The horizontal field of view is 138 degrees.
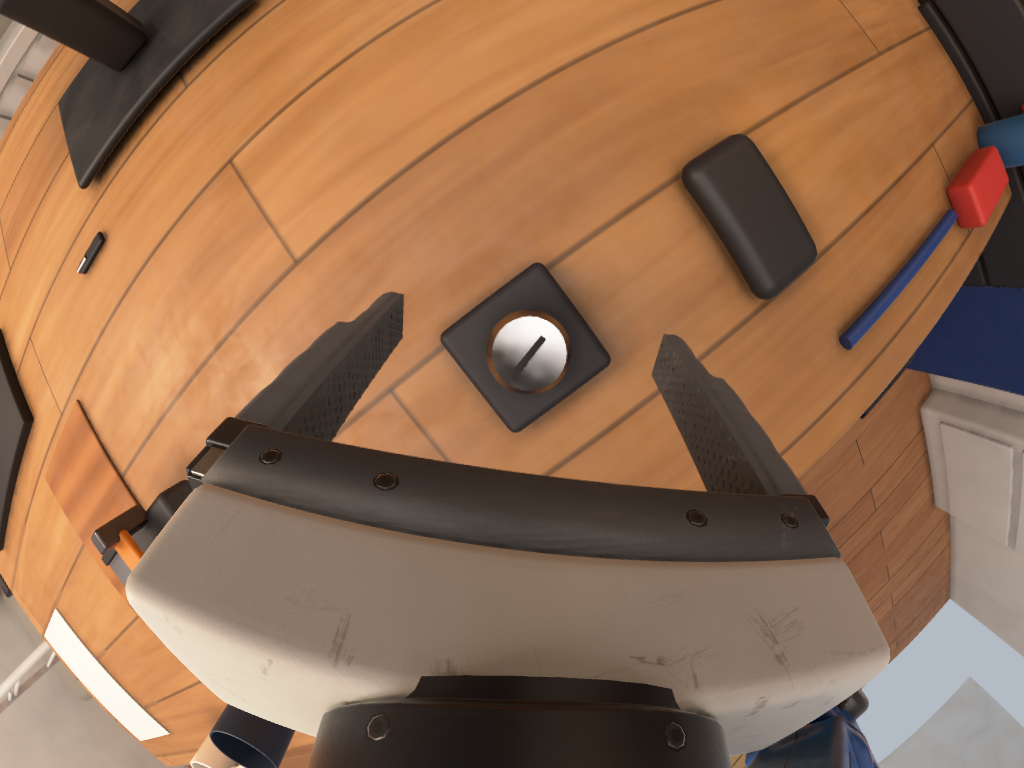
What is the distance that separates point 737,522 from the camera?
73 mm

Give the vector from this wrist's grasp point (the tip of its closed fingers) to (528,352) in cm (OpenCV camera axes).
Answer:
(-0.1, 0.6, 3.8)

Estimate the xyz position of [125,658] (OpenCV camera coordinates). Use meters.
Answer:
(-0.601, 0.427, 0.362)

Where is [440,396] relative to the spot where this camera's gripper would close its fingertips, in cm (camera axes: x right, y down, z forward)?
(-6.1, 3.3, 9.3)

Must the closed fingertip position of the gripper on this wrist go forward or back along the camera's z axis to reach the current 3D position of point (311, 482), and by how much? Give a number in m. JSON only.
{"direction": "back", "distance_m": 0.138}

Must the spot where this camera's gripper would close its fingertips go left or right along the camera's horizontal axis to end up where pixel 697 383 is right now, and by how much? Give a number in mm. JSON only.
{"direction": "right", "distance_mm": 63}

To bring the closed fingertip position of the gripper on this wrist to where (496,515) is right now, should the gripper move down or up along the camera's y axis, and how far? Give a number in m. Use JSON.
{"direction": "down", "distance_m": 0.047}

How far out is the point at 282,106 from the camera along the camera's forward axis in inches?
10.11

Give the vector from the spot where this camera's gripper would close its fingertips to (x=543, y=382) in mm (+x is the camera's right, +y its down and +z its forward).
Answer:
(9, 24, 46)

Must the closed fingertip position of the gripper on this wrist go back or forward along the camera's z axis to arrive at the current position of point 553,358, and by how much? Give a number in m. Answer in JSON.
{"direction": "forward", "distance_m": 0.043}

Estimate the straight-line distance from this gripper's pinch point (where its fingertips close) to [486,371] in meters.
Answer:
0.079

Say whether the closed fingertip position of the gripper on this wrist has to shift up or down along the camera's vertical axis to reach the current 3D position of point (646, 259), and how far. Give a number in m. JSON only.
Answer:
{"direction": "up", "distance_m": 0.065}

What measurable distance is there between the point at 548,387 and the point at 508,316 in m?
0.049

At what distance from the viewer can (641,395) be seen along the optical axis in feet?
0.990

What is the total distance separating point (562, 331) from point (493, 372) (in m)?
0.048

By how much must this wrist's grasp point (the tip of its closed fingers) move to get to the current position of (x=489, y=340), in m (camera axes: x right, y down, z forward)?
(-0.024, -0.002, 0.047)

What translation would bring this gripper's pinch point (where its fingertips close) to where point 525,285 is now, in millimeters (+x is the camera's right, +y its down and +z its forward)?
(-1, -39, 63)

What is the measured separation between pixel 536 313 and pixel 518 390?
4.7cm

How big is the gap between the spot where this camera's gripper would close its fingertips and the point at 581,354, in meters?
0.080

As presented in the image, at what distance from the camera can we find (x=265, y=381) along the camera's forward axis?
0.295m
